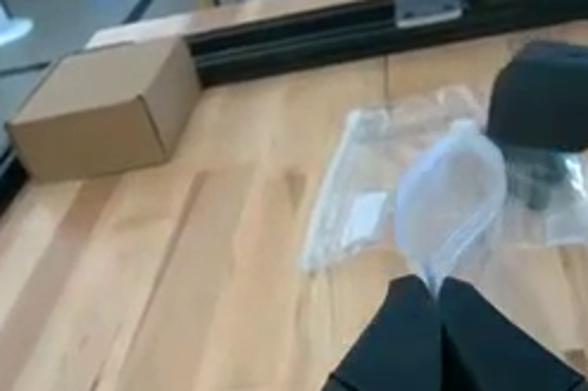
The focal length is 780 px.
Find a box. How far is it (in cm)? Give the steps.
Pixel: (101, 106)
Edges: (7, 129), (199, 94)
Size in the image = sqrt((199 - 7)^2 + (129 - 94)^2) = 195 px
Physical size: about 13.8 cm
Distance from the camera = focal length * physical size / size in the image = 780 * 13.8 / 195 = 55.2 cm
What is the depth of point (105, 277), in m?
0.445
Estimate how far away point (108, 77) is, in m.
0.555
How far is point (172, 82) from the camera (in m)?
0.565
